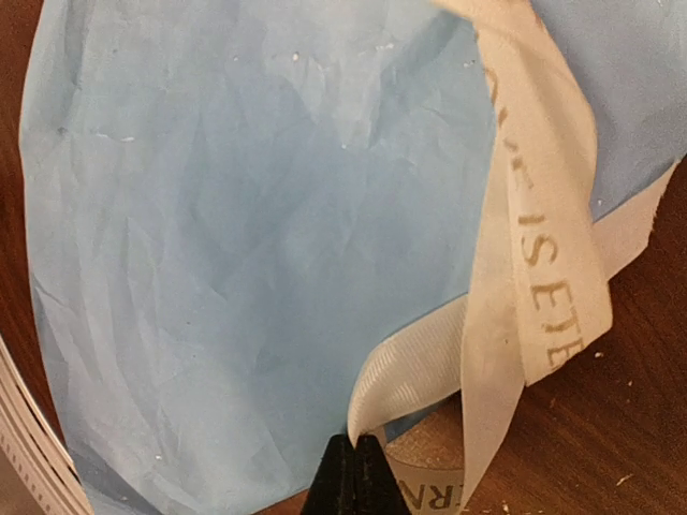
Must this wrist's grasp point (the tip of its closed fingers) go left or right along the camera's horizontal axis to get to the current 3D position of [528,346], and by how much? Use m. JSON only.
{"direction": "right", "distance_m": 0.047}

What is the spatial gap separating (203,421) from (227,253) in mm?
48

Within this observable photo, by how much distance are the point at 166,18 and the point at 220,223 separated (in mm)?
55

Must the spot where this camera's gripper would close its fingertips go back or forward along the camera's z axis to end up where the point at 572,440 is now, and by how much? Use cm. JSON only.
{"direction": "forward", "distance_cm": 2.0}

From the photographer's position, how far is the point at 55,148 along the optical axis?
71 millimetres

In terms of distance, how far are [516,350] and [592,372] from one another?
0.052 meters

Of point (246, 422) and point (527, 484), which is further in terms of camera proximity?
point (527, 484)

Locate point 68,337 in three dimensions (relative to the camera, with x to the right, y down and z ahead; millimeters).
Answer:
(-77, 23, 78)

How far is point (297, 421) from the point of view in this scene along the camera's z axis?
92 millimetres

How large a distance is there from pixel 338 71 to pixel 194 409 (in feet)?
0.308

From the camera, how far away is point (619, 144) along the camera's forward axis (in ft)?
0.244

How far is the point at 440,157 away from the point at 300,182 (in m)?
0.033

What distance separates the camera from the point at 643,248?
100 mm

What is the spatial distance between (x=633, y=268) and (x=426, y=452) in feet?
0.345

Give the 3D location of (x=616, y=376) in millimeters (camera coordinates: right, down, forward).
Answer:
(103, 46, 108)

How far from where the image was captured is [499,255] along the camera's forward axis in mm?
84

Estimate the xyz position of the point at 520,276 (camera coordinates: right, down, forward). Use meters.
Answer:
(0.043, 0.005, 0.084)

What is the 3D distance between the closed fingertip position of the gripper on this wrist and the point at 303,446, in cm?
1.5

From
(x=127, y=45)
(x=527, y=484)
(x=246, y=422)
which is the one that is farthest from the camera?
(x=527, y=484)

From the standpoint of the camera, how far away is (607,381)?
0.109 m

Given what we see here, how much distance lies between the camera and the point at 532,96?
0.072 metres

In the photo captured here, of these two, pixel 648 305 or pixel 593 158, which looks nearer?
pixel 593 158

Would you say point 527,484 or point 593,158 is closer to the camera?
point 593,158

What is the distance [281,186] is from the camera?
0.271ft

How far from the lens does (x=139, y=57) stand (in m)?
0.071

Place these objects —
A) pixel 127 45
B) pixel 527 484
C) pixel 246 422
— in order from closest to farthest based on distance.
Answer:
pixel 127 45, pixel 246 422, pixel 527 484

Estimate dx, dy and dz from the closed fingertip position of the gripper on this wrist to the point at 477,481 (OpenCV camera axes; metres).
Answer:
(0.050, 0.036, 0.028)
